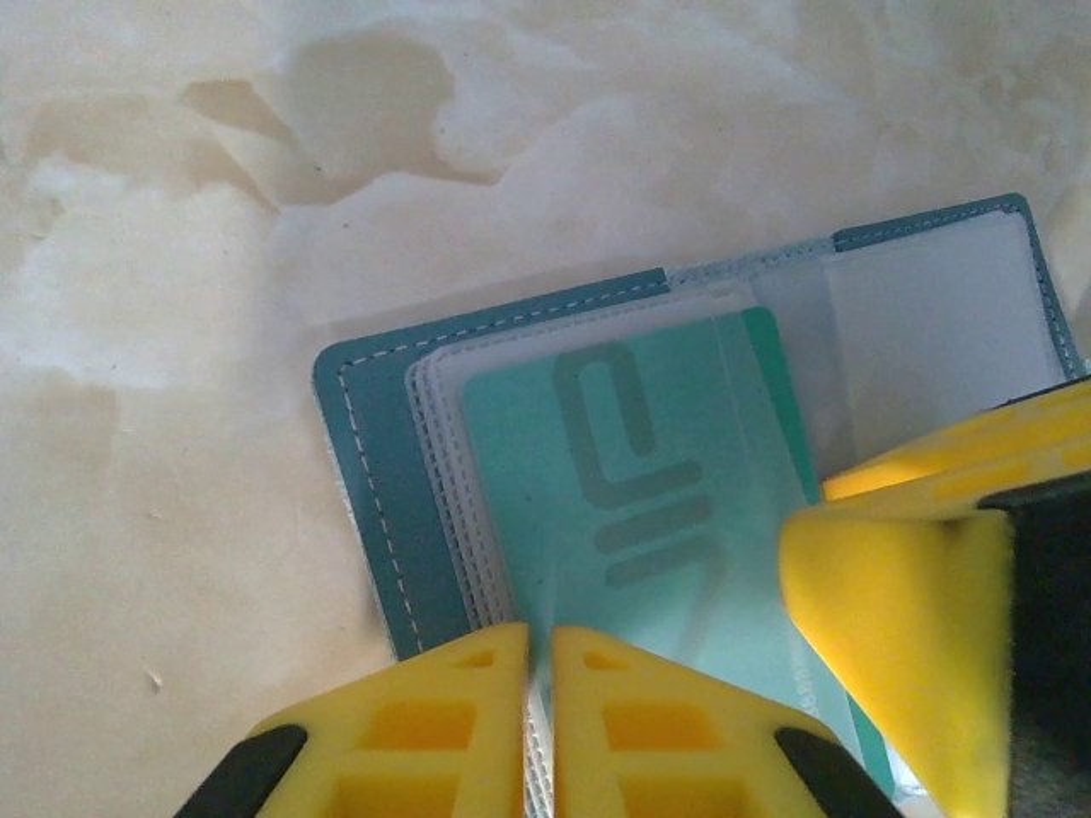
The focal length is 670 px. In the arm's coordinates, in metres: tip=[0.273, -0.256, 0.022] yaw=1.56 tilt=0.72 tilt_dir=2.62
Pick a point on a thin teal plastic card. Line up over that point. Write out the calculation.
Thin teal plastic card: at (648, 495)
Going straight down, the gripper lands at: (516, 647)
Offset right in the picture ≈ 0.017 m
Offset up in the picture ≈ 0.023 m
Picture right, in the arm's axes = (cos(yaw), sin(yaw)) = (cos(1.56), sin(1.56)) = (0.011, 1.000)
Picture up, in the arm's axes = (-sin(yaw), cos(yaw)) = (-1.000, 0.011)
Move = offset right · picture right + offset up · picture up = 0.017 · (0.011, 1.000) + 0.023 · (-1.000, 0.011) = (-0.023, 0.017) m
Goal = tip + move = (0.273, -0.256) + (-0.023, 0.017) = (0.250, -0.239) m
Distance to move = √((-0.023)² + 0.017²) = 0.029 m
Already lined up (within 0.02 m)? 0.029 ≥ 0.02, so no
